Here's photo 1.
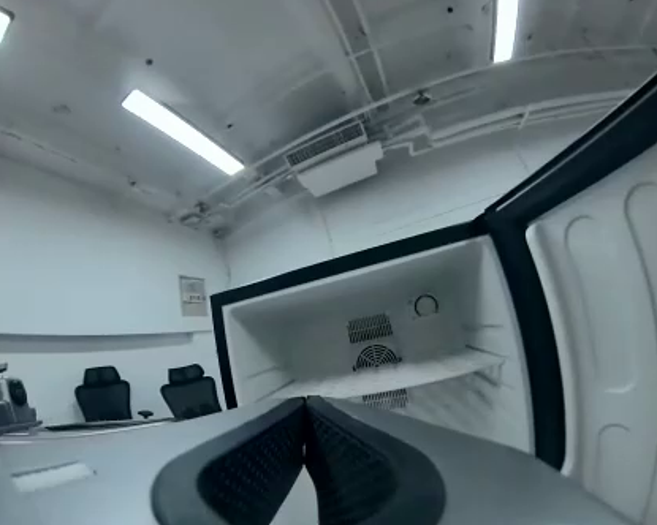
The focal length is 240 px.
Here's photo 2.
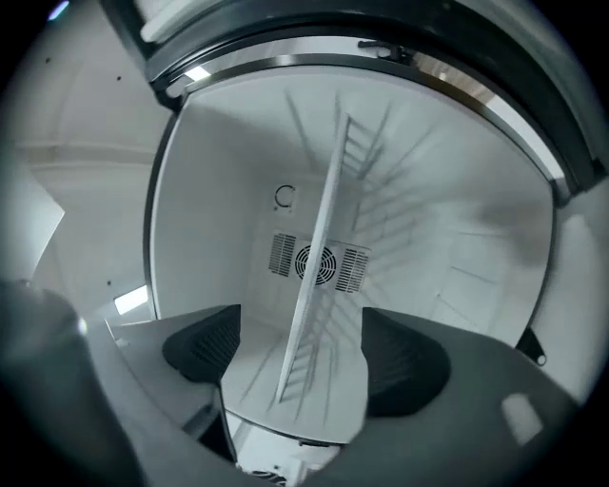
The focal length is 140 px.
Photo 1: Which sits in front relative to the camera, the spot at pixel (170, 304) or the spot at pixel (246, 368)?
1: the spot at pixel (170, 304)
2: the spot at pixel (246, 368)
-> 2
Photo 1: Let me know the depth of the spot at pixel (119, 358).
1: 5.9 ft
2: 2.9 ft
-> 1
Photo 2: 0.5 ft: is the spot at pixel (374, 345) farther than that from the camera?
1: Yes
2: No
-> 2
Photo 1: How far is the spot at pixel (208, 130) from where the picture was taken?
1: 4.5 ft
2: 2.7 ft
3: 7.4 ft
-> 3
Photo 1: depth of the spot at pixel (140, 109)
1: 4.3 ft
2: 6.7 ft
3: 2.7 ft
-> 1
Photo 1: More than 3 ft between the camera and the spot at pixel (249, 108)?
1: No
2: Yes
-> 2
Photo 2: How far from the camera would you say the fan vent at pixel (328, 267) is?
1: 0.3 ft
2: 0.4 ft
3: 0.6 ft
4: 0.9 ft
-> 4
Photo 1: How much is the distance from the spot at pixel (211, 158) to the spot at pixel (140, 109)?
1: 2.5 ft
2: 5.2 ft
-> 1
